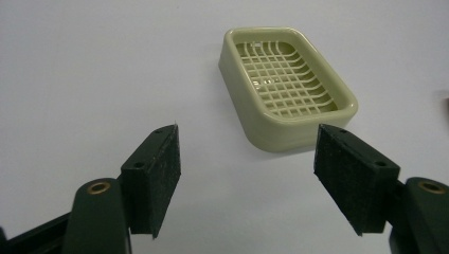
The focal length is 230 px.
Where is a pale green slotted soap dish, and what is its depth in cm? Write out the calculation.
Pixel: (290, 94)
Edge pixels: (233, 102), (328, 64)
Span in the image = sqrt((328 - 233)^2 + (102 - 64)^2) = 102 px
Actual span ≈ 9.2 cm
Depth = focal length * actual span / span in the image = 230 * 9.2 / 102 = 20.7 cm
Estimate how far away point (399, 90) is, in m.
0.245
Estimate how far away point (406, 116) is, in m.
0.220
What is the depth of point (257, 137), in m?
0.173
